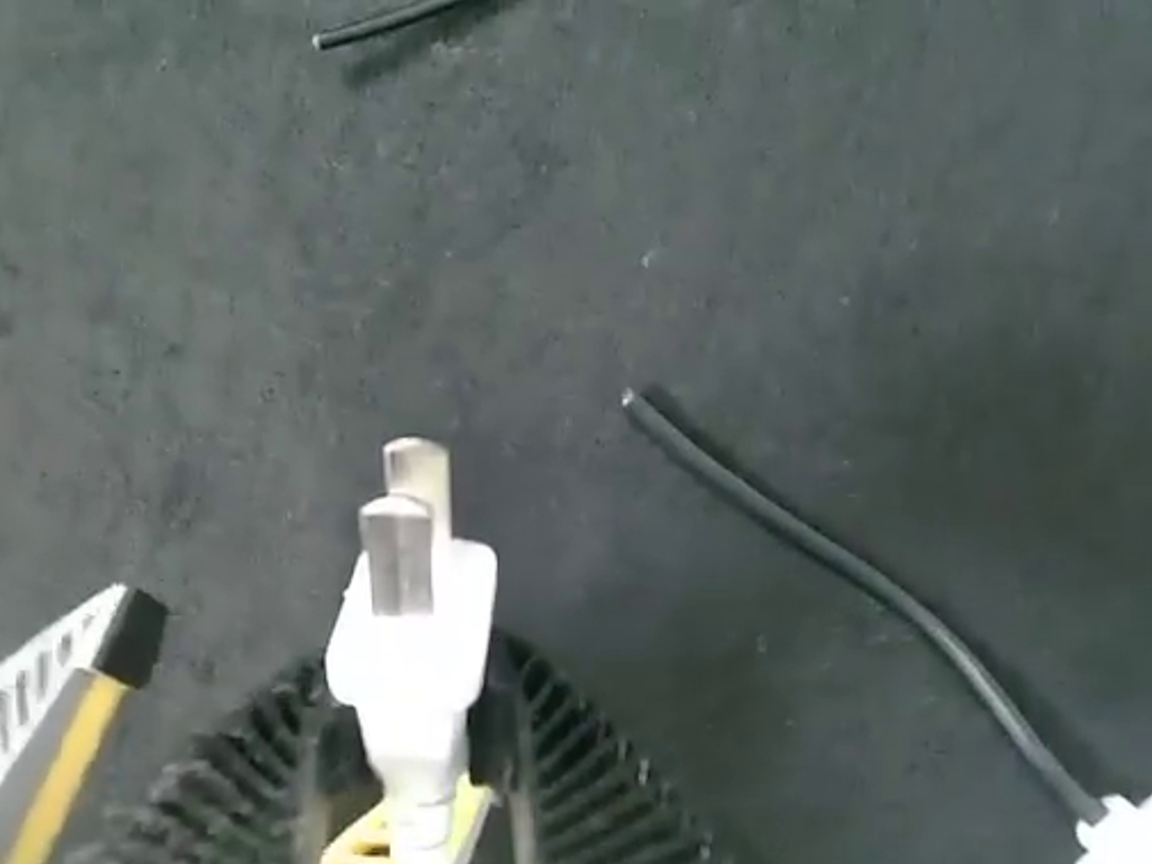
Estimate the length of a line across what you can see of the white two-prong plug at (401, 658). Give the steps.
Physical size ≈ 1.7 cm
Opposite edges: (328, 645), (483, 674)
Size in the image = √((483 - 328)² + (674 - 645)²) = 158 px
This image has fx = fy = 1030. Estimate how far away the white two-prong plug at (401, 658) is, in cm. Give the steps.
Depth = focal length · physical size / size in the image = 1030 · 1.7 / 158 = 11.1 cm
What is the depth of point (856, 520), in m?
0.214
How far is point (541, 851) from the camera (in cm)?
9.4
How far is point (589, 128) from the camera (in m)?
0.213
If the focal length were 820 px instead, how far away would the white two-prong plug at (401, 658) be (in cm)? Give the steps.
Depth = focal length · physical size / size in the image = 820 · 1.7 / 158 = 8.8 cm
